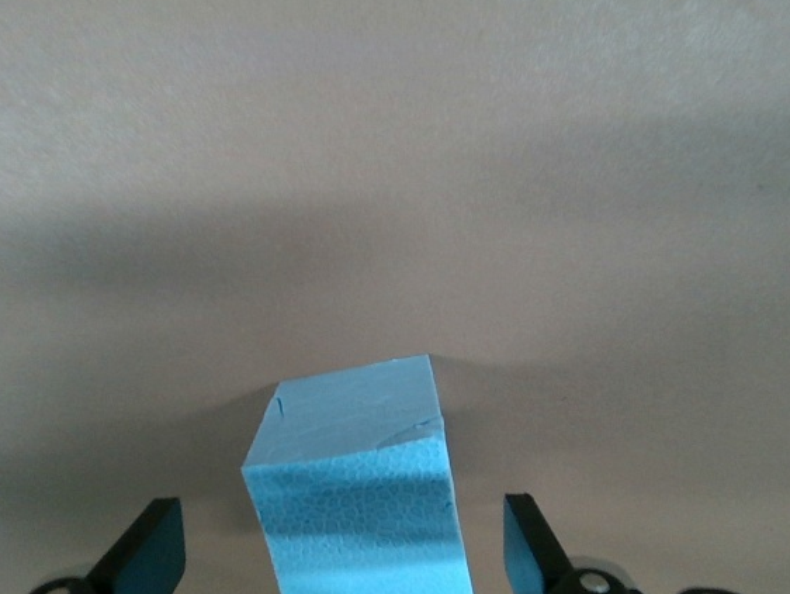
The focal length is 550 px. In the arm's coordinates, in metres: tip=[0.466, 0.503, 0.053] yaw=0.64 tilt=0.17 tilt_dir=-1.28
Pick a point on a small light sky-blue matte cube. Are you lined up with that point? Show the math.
Small light sky-blue matte cube: at (360, 508)
Where the gripper would land: (344, 505)
Gap right in the image ≈ 0.006 m
Gap up in the image ≈ 0.004 m
Image right, in the arm's axes = (cos(yaw), sin(yaw)) = (cos(0.64), sin(0.64)) = (0.802, 0.597)
Image up, in the arm's axes = (-sin(yaw), cos(yaw)) = (-0.597, 0.802)
Move = gap right × image right + gap up × image up = 0.006 × (0.802, 0.597) + 0.004 × (-0.597, 0.802) = (0.002, 0.007) m
Target = tip + move = (0.466, 0.503) + (0.002, 0.007) = (0.468, 0.510) m
Length of the move = √(0.002² + 0.007²) = 0.007 m
Lined up (within 0.02 m)? 0.007 < 0.02, so yes
